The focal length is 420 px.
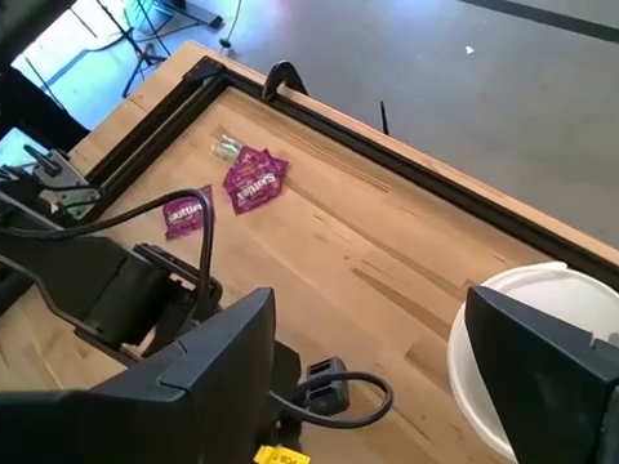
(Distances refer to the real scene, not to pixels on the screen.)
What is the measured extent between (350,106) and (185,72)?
3.843 feet

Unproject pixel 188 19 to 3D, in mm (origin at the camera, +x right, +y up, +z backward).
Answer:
(-705, 1248, -2498)

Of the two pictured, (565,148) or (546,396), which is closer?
(546,396)

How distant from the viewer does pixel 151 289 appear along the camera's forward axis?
310mm

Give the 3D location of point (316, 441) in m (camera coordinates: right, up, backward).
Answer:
(0.008, -0.218, -0.433)

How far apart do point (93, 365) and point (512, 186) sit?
134.4 centimetres

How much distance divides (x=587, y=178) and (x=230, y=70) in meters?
1.227

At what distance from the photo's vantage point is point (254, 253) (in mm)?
563

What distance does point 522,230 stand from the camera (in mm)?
451

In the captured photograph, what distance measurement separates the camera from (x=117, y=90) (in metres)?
2.317

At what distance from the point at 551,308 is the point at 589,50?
1.700 metres

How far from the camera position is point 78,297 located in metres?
0.298

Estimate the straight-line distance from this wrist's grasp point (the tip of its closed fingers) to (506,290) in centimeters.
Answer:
27.0

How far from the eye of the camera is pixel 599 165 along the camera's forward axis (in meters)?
1.332

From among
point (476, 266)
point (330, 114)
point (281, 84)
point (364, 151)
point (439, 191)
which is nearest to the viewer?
point (476, 266)

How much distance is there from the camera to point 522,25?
1.710 meters

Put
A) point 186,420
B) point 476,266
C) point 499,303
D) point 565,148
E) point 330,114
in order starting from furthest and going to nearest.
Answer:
point 565,148
point 330,114
point 476,266
point 499,303
point 186,420

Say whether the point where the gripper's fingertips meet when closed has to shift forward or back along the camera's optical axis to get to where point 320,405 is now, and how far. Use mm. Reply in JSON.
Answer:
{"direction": "forward", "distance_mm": 242}

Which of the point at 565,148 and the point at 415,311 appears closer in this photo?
the point at 415,311

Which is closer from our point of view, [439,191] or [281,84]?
[439,191]

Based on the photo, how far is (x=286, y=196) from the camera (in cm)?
58.8

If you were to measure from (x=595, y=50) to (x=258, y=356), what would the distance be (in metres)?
1.972

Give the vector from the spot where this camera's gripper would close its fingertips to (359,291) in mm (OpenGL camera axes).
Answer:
(41, -52, -382)

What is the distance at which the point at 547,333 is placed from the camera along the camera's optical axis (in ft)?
0.242

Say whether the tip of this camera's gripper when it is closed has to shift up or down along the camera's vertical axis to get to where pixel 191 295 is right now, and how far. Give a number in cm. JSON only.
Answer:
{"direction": "down", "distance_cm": 2.9}

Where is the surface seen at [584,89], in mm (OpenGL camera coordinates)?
(1027, 532, -1475)

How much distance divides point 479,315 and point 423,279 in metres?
0.389
